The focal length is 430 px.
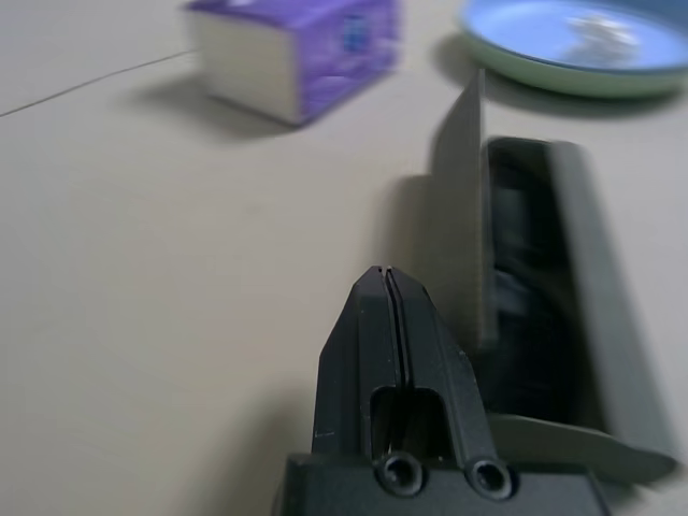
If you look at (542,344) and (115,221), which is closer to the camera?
(542,344)

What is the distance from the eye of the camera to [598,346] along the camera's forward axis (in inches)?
5.22

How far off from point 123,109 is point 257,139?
0.359 feet

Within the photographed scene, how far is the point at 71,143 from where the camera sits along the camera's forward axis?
26.8cm

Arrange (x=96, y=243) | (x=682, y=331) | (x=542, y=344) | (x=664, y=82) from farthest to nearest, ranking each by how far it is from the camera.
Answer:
(x=664, y=82)
(x=96, y=243)
(x=682, y=331)
(x=542, y=344)

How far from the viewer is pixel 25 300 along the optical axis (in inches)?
7.24

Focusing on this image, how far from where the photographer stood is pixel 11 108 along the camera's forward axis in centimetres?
30.0

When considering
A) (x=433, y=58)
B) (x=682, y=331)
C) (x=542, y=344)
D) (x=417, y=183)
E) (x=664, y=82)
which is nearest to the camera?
(x=542, y=344)

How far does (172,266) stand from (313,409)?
3.82 inches

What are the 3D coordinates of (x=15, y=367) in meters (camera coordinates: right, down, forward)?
(-0.127, 0.041, 0.162)

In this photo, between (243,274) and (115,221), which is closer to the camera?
(243,274)

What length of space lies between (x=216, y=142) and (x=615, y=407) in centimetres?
24.5

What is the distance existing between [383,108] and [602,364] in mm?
222

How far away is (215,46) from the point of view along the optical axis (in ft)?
0.88

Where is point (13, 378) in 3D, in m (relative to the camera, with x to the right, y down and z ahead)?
(-0.125, 0.044, 0.159)

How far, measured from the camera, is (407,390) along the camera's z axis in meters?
0.08

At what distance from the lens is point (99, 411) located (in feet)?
0.49

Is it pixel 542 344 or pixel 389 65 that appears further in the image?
pixel 389 65

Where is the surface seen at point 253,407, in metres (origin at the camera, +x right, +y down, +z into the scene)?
(-0.032, 0.052, 0.151)

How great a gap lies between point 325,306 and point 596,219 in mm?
117

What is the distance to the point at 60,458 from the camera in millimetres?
139

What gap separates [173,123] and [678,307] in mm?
299

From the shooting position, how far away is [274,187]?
0.23m
